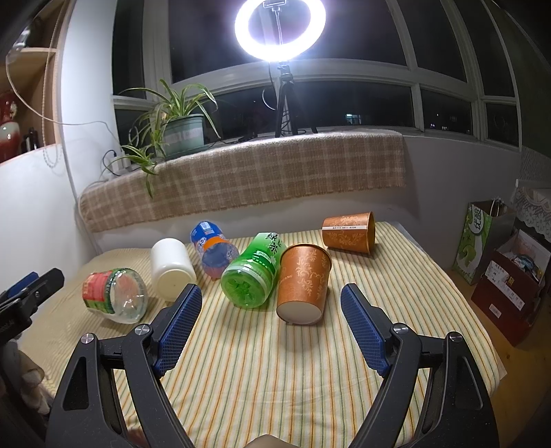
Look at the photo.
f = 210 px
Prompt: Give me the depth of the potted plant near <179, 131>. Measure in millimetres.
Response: 508

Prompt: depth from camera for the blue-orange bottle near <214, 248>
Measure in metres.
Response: 0.321

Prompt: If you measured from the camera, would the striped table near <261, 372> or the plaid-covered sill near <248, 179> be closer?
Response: striped table

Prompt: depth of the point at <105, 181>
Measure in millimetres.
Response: 590

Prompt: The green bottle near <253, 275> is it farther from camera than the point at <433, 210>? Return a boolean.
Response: false

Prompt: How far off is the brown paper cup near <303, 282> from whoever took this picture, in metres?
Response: 0.226

